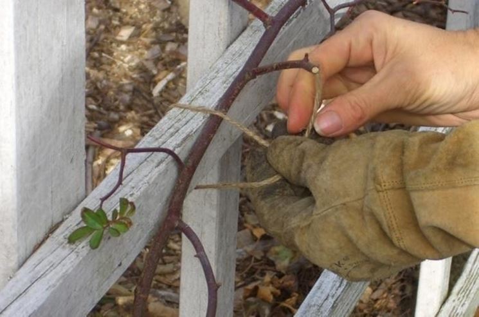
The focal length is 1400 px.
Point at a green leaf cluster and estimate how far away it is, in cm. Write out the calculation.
Position in the image: (104, 223)
Edges: (68, 239), (135, 209)
Apparent size = sqrt((135 - 68)^2 + (239 - 209)^2) = 73 px
True size ≈ 5.6 cm
Depth = focal length * true size / apparent size = 1400 * 5.6 / 73 = 107.4 cm
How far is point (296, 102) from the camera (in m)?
1.259
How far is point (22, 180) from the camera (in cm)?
102.9
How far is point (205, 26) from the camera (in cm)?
129.9
